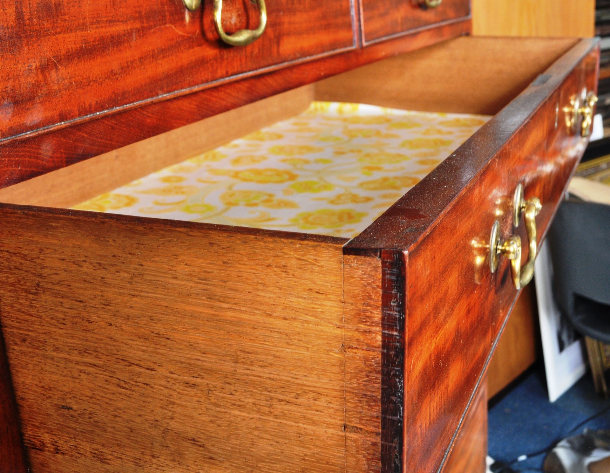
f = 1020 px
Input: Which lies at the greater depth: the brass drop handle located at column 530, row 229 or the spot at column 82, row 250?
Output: The brass drop handle located at column 530, row 229.
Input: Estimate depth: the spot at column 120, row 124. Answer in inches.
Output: Around 25.3 in.
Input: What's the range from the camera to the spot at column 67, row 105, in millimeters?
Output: Around 602 mm.
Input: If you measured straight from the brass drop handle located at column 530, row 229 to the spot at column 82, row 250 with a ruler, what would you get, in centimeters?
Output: Around 31.2 cm.
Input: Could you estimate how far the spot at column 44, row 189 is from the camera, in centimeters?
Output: Around 80.8 cm.
